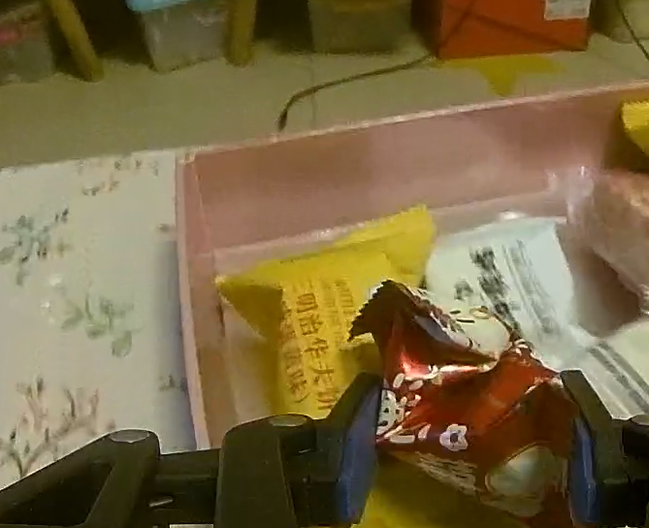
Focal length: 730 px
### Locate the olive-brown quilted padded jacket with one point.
I can't tell, because I don't see any olive-brown quilted padded jacket.

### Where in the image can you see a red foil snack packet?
473,410

